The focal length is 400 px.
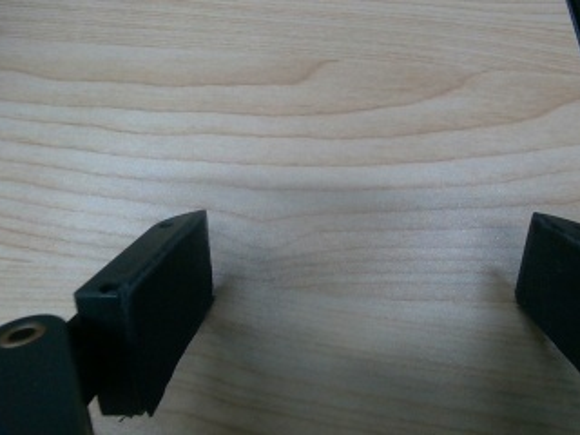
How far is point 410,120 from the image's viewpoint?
0.408 feet

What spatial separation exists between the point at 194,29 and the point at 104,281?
0.397ft

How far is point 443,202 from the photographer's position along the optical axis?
10.9 centimetres

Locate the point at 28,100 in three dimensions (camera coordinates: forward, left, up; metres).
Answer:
(0.142, 0.089, 0.040)

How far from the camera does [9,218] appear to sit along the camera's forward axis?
0.393ft

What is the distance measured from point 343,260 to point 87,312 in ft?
0.20

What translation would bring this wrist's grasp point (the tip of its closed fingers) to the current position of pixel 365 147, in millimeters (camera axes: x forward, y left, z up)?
(10, -4, 28)

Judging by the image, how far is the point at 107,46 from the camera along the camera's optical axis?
153 millimetres

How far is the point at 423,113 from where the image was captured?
125mm

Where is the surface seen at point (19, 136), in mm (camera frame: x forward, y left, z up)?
(134, 87, 26)

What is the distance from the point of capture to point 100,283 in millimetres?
64

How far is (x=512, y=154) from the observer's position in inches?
4.52

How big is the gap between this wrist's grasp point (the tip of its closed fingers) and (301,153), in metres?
0.03

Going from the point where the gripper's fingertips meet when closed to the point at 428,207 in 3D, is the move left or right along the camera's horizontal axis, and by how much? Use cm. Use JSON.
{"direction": "right", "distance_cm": 2.0}

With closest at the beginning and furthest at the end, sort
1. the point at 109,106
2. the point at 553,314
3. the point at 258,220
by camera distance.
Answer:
the point at 553,314, the point at 258,220, the point at 109,106

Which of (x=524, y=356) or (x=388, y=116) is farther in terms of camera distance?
(x=388, y=116)

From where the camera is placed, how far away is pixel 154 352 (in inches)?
2.71

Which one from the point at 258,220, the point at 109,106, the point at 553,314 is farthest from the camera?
the point at 109,106

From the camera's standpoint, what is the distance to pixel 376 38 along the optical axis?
0.14 meters

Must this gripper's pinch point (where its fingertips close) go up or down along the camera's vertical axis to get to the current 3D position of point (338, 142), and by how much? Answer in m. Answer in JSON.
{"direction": "up", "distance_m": 0.030}

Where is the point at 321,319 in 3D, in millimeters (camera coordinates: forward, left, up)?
(98, -8, -25)

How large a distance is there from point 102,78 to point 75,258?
0.225ft

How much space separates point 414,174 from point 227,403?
79mm

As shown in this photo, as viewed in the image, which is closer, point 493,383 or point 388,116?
point 493,383

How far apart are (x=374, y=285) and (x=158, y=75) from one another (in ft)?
0.34

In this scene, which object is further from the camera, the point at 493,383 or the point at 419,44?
the point at 419,44
